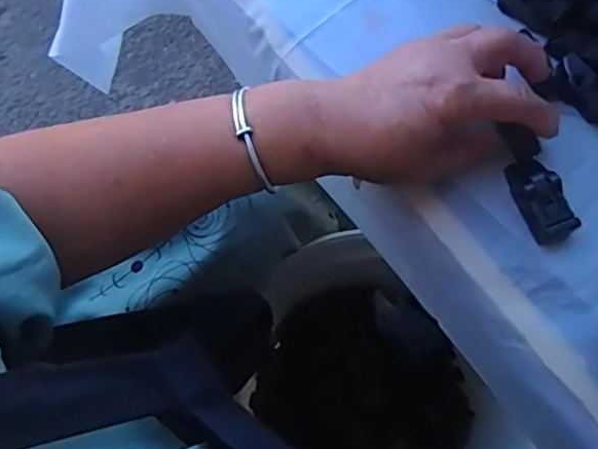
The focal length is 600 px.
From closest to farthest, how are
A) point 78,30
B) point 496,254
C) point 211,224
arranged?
point 496,254
point 211,224
point 78,30

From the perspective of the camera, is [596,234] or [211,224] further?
[211,224]

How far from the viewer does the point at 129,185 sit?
309 mm

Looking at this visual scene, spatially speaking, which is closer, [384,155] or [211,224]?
[384,155]

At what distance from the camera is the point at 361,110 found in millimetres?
308

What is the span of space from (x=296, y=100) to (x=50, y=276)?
0.151m

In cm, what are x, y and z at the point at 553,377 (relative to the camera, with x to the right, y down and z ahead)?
(13.9, 8.2, 33.6)

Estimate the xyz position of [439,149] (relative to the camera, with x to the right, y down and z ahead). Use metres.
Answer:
(0.076, -0.041, 0.317)

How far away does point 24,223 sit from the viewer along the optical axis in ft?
0.931

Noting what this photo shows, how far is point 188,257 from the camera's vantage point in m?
0.448

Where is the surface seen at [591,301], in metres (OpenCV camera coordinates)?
(0.162, 0.041, 0.336)

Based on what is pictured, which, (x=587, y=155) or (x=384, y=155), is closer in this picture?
(x=384, y=155)

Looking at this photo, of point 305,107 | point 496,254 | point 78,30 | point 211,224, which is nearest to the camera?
point 305,107

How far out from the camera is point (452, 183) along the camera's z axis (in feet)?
1.151

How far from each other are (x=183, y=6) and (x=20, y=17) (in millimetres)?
667

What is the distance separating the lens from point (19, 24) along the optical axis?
1058mm

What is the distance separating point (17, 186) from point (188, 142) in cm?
8.8

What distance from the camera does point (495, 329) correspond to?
0.343m

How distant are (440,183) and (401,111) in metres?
0.062

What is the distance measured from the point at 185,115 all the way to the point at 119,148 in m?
0.039

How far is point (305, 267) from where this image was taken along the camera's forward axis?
1.991 feet

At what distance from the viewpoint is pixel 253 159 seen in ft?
1.038

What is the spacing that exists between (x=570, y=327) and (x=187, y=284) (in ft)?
0.839
